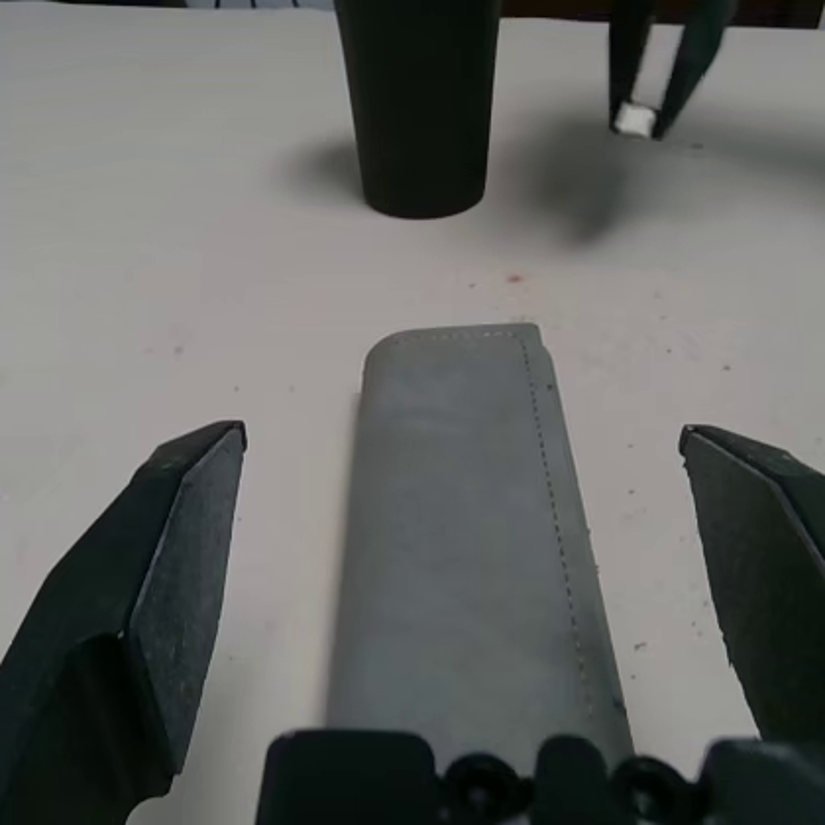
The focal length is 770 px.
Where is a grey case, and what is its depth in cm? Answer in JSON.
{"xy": [474, 645], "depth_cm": 15.3}
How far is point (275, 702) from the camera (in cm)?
17.3
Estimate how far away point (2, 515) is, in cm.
22.5
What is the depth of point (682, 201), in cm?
35.9
